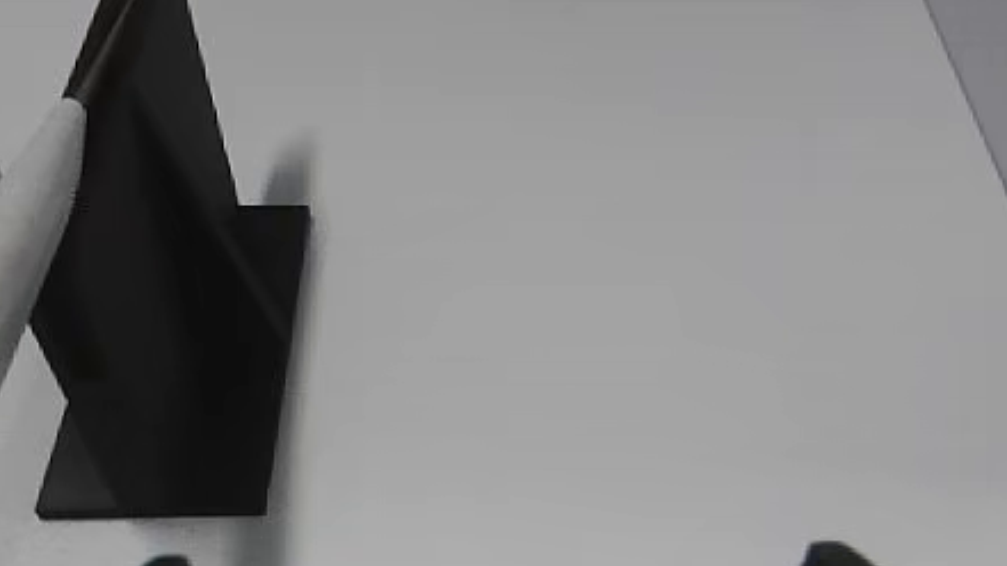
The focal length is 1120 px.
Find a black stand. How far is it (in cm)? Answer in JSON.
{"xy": [167, 304], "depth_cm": 37.2}
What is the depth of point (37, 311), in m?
0.303
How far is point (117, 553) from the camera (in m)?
0.381
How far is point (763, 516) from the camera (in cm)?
38.9
